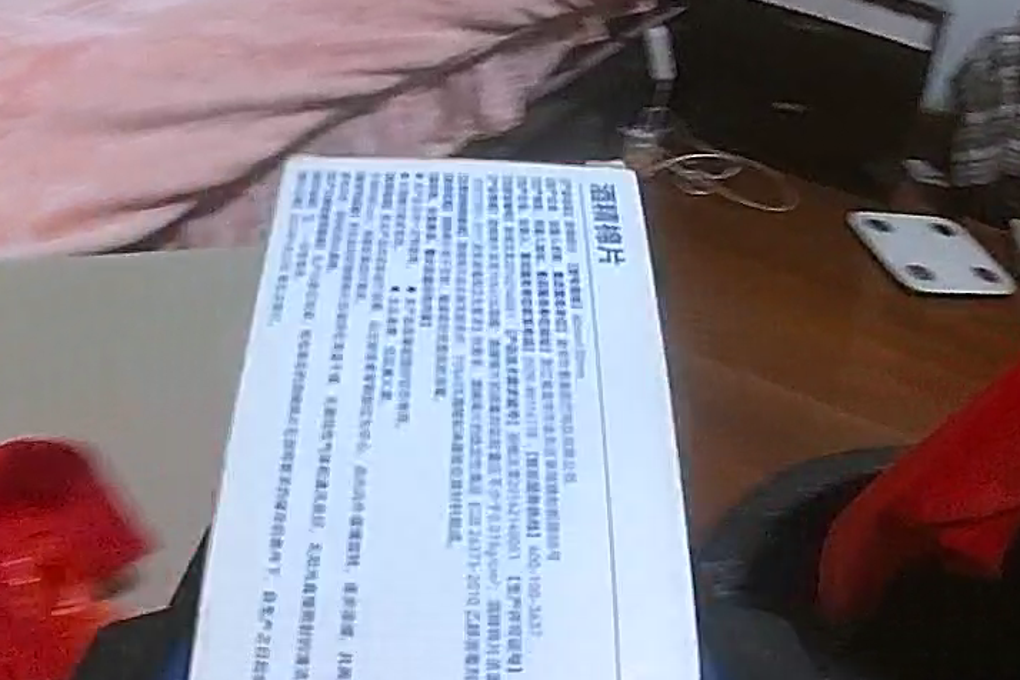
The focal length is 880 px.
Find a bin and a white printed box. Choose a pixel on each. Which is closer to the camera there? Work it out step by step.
Bin: at (769, 523), depth ≈ 31.7 cm
White printed box: at (455, 565), depth ≈ 9.0 cm
Compare the depths: 9.0 < 31.7
Answer: white printed box
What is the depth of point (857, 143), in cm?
171.0
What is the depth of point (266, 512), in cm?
9.4
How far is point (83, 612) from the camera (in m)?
0.244
